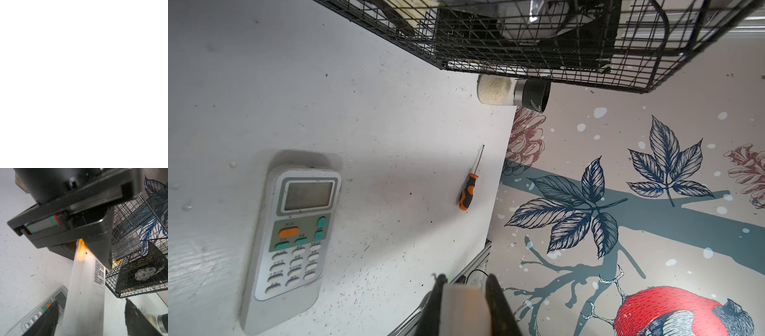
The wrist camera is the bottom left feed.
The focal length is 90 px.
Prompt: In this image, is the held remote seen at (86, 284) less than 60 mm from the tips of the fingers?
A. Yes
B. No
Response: A

